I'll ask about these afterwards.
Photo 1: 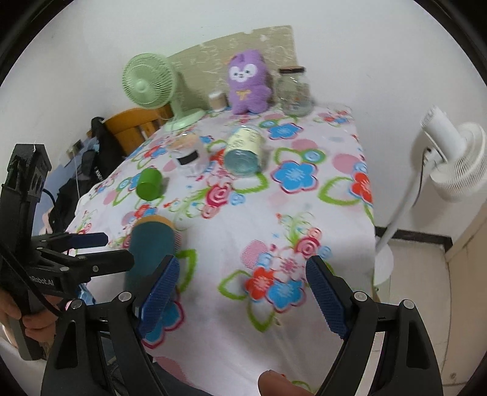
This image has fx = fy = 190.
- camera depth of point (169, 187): 14.3 inches
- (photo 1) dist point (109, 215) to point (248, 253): 13.8 inches
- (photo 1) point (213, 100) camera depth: 24.0 inches
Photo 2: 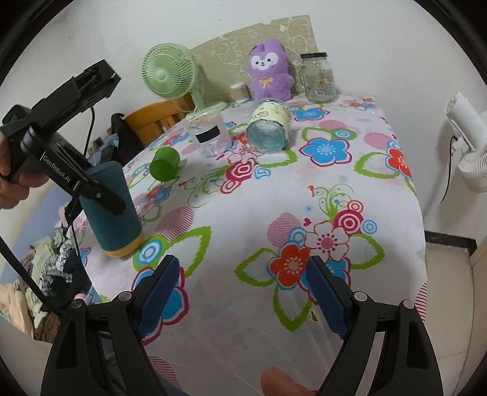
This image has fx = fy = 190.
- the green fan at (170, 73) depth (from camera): 17.6 inches
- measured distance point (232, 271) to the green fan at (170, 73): 23.6 inches
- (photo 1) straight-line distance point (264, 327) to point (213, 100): 27.4 inches
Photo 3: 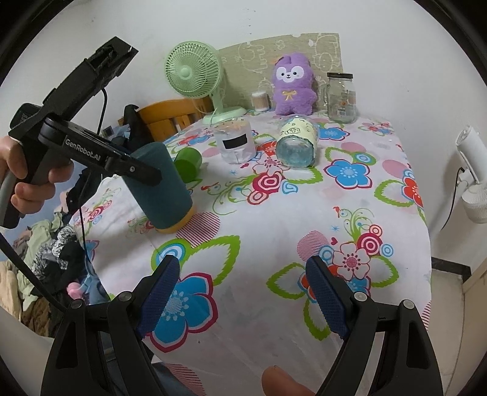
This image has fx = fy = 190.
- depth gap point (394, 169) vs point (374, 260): 3.7 inches
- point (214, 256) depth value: 7.8 inches
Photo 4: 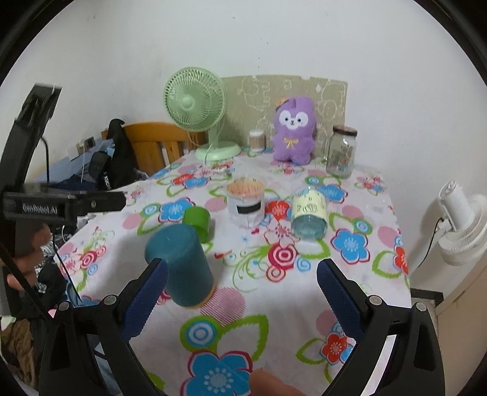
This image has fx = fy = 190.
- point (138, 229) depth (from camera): 14.1 inches
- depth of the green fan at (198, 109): 19.4 inches
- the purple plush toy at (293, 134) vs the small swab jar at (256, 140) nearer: the purple plush toy
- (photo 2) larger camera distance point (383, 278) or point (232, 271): point (232, 271)
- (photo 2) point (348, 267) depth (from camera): 5.0 inches
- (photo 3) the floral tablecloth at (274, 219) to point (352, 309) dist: 6.3 inches
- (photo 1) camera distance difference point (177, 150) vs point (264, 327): 6.2 inches
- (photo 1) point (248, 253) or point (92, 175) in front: point (248, 253)
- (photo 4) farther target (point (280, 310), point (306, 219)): point (306, 219)
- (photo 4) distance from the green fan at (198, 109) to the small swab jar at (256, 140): 9.6 inches
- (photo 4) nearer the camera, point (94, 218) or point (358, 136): point (94, 218)
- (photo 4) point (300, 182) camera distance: 18.8 inches
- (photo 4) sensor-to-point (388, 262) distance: 9.6 inches
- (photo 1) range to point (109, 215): 14.2 inches
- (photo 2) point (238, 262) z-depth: 6.5 inches
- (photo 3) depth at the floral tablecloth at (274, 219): 8.6 inches
